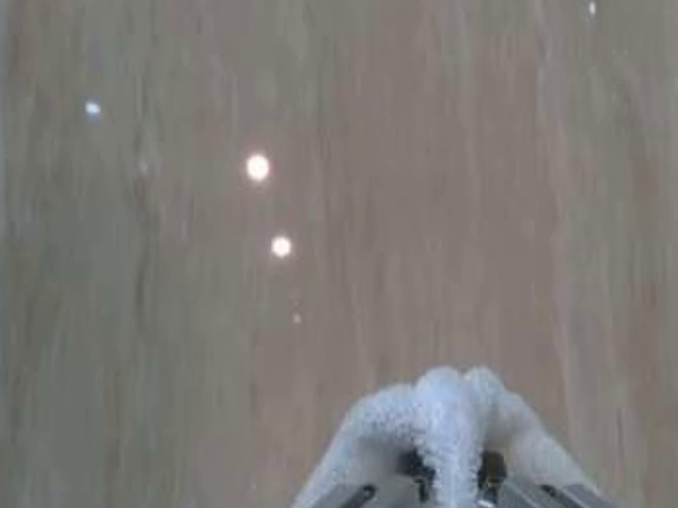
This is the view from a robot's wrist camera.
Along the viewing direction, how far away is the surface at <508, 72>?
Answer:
38.0 cm
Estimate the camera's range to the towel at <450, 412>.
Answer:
20.5 cm
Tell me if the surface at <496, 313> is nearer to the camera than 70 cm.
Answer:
Yes
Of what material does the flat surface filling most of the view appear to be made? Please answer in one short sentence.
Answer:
The surface appears to be made of wood or a wood-grain laminate.
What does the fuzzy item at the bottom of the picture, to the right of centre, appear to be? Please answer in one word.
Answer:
Cloth
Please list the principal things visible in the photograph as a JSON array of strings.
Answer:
["brown surface with streaked grain", "white fluffy fabric", "gripper jaws", "bright spots of reflected light"]
